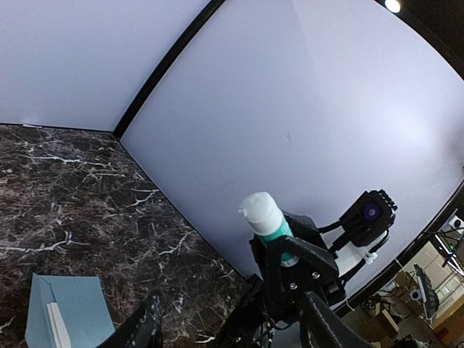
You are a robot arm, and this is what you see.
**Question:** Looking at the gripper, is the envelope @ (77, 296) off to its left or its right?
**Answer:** left

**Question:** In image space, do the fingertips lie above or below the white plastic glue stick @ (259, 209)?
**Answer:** below

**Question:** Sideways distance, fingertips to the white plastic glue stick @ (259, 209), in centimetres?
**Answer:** right 1.8 centimetres

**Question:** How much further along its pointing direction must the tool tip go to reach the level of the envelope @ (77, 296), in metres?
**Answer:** 0.150 metres

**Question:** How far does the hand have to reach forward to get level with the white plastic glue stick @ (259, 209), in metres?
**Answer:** 0.067 metres

